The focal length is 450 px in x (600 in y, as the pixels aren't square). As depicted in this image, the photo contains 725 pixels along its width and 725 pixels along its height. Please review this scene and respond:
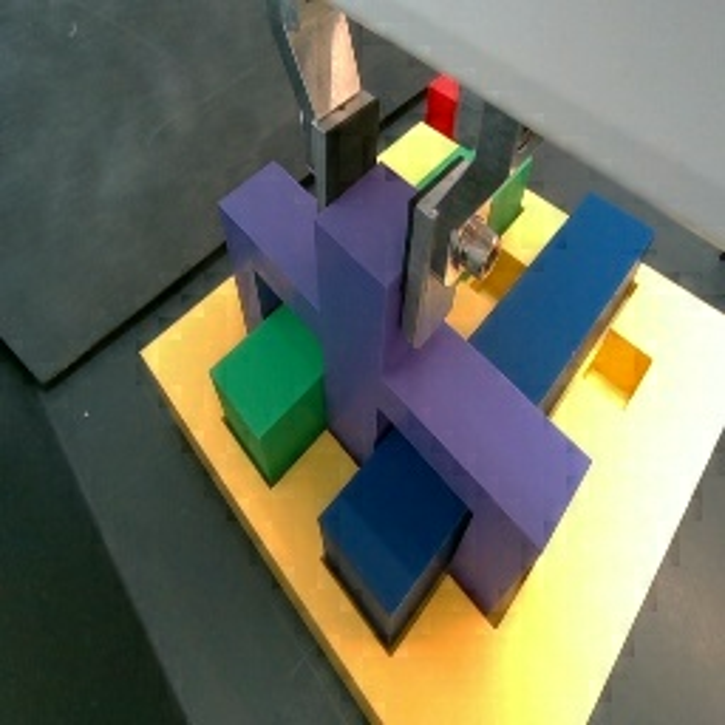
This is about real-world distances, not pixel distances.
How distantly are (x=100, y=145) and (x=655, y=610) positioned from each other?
392mm

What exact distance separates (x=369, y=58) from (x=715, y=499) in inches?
14.26

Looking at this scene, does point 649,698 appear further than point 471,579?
Yes

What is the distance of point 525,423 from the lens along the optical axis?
0.469 ft

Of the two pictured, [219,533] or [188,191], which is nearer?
[219,533]

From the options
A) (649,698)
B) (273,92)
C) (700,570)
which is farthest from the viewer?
(273,92)

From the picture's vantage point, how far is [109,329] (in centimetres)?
30.8

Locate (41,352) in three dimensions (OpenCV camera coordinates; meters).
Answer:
(-0.205, -0.006, 0.288)

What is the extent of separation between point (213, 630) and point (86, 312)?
0.613 feet

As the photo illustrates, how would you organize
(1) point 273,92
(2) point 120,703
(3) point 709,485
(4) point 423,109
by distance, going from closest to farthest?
(2) point 120,703
(3) point 709,485
(1) point 273,92
(4) point 423,109

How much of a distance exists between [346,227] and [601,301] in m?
0.136

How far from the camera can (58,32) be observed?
0.951 ft

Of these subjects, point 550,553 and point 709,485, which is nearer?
point 550,553

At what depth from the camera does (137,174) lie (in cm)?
31.4

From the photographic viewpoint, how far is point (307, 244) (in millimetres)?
179

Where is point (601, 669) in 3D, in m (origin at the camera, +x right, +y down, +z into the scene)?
(0.089, 0.082, 0.158)

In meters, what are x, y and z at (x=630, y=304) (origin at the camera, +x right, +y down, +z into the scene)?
(0.149, -0.025, 0.238)

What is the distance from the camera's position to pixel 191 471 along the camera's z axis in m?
0.263

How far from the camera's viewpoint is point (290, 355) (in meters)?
0.195

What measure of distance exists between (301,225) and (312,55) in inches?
2.64

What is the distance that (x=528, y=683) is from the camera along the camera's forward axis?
0.158 m

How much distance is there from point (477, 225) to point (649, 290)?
0.604 ft

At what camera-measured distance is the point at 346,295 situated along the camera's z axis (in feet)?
0.465
